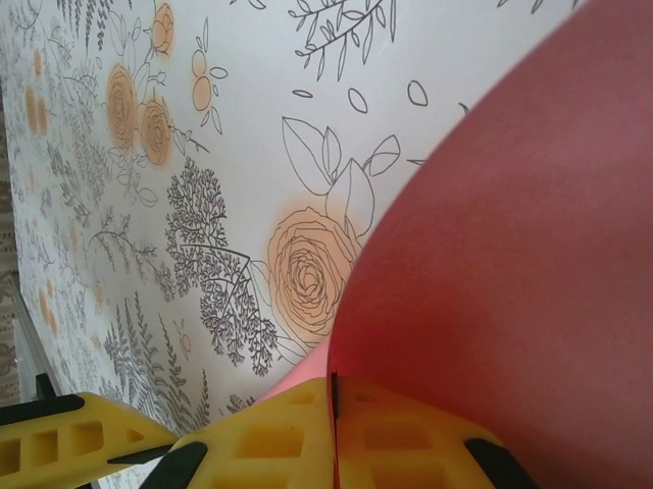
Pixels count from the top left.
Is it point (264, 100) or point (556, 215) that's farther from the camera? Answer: Point (264, 100)
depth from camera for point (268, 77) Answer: 11.0cm
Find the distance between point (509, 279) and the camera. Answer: 6.4cm
